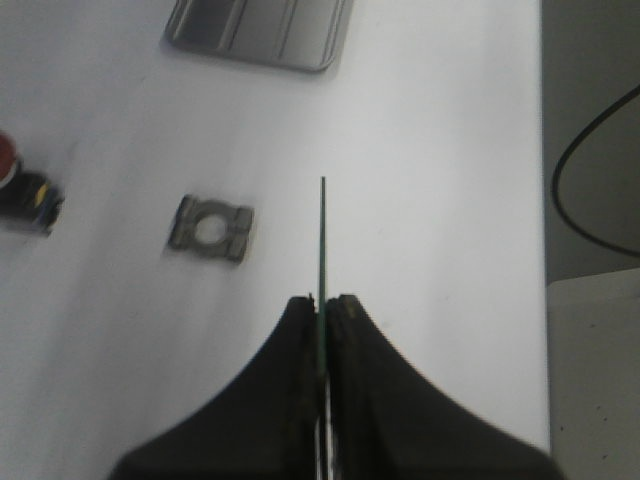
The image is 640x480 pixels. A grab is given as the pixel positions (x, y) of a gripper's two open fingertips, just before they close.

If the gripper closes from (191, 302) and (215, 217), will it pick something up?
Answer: No

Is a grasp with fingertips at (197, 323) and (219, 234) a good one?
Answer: No

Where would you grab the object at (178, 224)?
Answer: [[201, 273], [223, 192]]

